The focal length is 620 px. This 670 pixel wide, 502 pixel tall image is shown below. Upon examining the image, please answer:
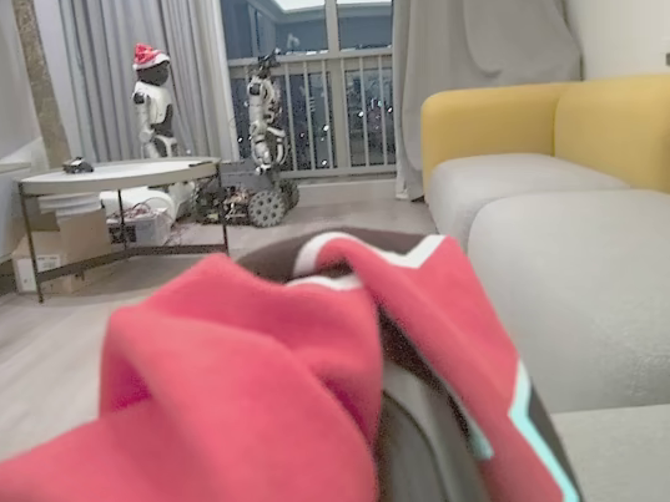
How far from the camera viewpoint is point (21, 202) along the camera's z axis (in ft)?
7.36

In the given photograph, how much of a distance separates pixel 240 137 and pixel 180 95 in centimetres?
44.5

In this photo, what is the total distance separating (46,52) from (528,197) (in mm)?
2555

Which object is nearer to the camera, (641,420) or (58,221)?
(641,420)

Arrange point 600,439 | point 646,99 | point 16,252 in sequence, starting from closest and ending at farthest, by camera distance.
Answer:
point 600,439 < point 646,99 < point 16,252

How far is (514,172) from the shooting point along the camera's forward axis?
84.82 inches

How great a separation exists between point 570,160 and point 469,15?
4.272 ft

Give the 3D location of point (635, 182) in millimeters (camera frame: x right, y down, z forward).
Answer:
(960, -217, 1956)

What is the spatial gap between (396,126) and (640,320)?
3.06 meters

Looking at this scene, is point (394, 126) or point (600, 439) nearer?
point (600, 439)

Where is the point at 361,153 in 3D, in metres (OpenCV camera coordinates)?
(0.176, -0.631, 4.034)

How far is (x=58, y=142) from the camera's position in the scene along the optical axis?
2920 millimetres

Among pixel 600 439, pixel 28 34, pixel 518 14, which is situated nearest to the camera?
pixel 600 439

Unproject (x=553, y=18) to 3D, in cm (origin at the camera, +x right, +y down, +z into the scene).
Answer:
(122.6, -130.0, 335.5)

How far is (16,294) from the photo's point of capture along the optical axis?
2506 mm

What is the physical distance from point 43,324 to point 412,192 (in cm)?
222.8

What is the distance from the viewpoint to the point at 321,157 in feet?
13.32

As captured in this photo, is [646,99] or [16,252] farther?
[16,252]

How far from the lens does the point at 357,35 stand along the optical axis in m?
3.90

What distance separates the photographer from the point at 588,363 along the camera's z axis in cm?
86.2

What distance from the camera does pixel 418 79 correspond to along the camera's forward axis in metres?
3.61

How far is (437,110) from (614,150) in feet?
3.27

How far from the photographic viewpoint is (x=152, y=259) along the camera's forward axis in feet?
9.41
